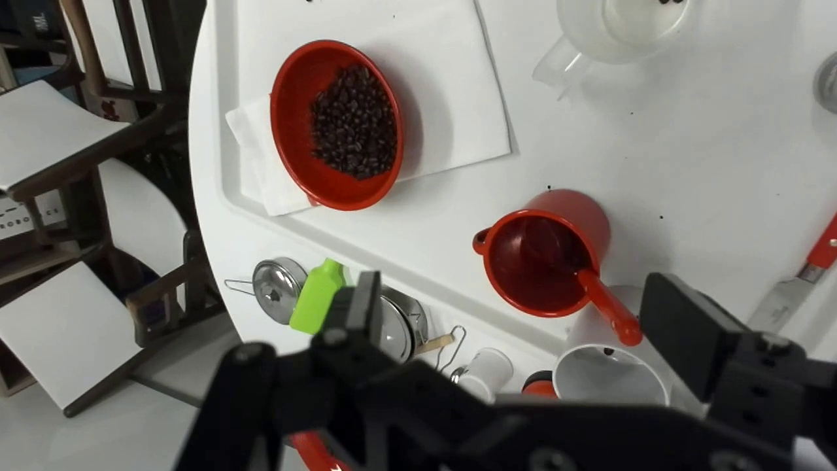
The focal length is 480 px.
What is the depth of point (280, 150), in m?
0.502
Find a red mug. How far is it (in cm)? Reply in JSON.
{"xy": [541, 247], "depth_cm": 43.5}
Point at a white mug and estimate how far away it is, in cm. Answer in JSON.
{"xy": [489, 370], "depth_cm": 49.4}
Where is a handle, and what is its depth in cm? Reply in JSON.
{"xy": [562, 67], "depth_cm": 38.6}
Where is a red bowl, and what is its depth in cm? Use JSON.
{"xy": [315, 63], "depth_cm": 46.8}
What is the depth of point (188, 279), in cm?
129.1
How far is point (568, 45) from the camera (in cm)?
37.9
